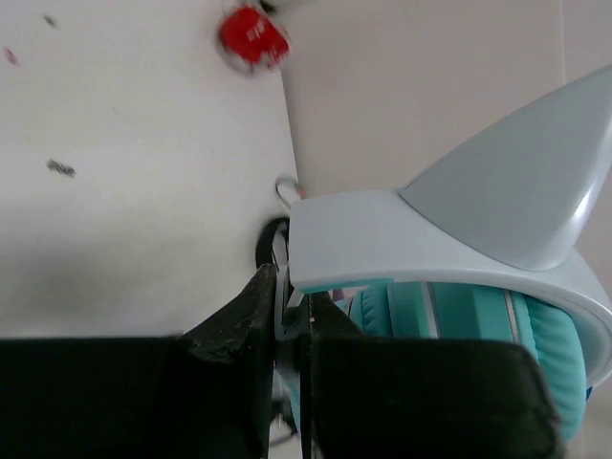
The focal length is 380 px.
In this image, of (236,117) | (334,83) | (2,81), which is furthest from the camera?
(334,83)

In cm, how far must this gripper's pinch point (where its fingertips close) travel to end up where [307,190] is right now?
78.4

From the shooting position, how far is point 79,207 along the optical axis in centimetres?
43.8

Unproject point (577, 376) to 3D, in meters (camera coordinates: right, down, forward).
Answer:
(0.074, 0.039, 0.101)

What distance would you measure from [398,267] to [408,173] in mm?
749

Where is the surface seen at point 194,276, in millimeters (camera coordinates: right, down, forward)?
(-176, 69, 591)

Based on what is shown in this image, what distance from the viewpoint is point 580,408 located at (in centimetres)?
10.3

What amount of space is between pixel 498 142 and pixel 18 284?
449mm

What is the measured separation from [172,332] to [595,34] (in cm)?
82.7

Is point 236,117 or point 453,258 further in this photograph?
point 236,117

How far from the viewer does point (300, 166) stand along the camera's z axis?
92.1 cm

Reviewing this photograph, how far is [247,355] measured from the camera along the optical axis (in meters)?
0.066

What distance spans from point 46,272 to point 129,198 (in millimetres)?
139

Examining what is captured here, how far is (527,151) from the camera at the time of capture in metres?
0.091

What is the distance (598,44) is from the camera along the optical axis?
24.40 inches

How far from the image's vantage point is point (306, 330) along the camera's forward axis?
0.087m

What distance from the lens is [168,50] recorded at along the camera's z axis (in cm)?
57.5

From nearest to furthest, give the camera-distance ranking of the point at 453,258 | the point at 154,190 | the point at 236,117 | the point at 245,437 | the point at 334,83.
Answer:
the point at 245,437, the point at 453,258, the point at 154,190, the point at 236,117, the point at 334,83

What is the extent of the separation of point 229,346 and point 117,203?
471mm

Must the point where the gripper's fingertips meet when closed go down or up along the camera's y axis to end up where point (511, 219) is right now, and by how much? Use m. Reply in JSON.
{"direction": "up", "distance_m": 0.020}

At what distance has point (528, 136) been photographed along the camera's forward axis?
90 millimetres

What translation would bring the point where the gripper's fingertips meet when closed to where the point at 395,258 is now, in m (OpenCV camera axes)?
(0.029, -0.010, -0.055)

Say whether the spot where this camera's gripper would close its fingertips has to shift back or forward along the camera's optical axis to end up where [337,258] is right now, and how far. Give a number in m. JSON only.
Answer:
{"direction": "back", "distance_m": 0.052}

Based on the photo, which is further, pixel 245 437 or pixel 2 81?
pixel 2 81

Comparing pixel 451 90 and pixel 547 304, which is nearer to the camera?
pixel 547 304

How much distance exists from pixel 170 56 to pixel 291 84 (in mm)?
369

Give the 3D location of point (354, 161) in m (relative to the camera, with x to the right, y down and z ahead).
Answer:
(0.109, -0.163, 0.855)
